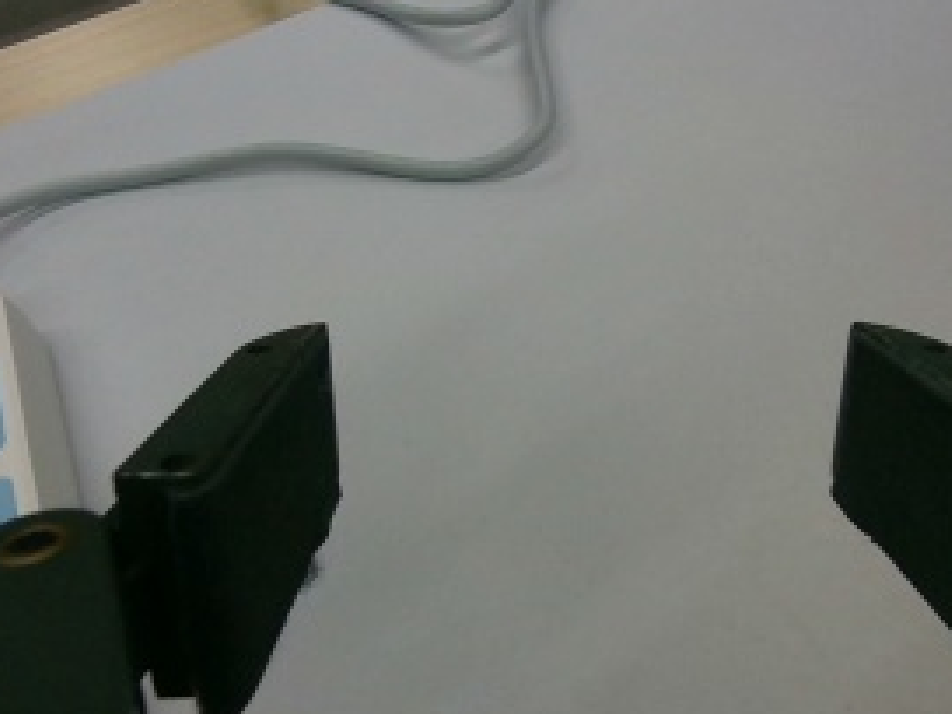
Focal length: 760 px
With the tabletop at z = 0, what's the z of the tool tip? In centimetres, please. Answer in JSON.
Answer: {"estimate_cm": 11}
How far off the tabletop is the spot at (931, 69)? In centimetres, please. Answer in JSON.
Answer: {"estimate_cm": 0}
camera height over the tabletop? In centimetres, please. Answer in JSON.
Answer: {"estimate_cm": 21}
